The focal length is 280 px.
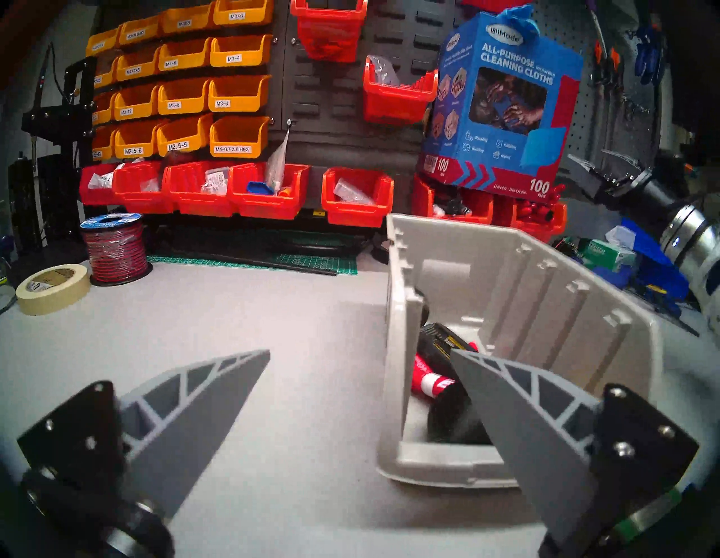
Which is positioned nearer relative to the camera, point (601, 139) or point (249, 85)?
point (249, 85)

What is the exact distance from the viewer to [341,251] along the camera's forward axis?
519 mm

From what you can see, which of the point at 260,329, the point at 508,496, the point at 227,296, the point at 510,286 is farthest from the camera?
the point at 227,296

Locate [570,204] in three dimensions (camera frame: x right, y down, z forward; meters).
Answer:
(0.477, -0.171, 0.557)

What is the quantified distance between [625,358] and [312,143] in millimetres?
562

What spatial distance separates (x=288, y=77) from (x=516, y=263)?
20.06 inches

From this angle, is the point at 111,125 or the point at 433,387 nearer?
the point at 433,387

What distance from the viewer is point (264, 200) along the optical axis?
38.6cm

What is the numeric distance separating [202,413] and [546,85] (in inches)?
19.83

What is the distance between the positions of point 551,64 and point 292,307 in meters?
0.490

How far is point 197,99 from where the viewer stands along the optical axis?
1.332 ft

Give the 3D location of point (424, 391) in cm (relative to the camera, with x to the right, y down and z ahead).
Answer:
(5.1, 8.7, 20.9)

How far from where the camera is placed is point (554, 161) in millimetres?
375

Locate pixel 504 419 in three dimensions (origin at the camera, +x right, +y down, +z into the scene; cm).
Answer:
(4.4, 4.3, 7.7)

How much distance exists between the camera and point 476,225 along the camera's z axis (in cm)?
29.0

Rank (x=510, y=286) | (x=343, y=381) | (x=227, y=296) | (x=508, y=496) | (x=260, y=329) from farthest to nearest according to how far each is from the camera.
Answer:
(x=227, y=296) → (x=260, y=329) → (x=510, y=286) → (x=343, y=381) → (x=508, y=496)

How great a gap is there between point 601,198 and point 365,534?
418 millimetres

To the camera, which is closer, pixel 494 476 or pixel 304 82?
pixel 494 476

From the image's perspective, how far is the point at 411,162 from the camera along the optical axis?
547 mm

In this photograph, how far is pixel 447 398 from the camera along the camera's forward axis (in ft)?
0.545

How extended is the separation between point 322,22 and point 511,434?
474 mm

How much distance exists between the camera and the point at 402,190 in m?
0.556

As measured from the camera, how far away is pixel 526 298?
0.780 feet
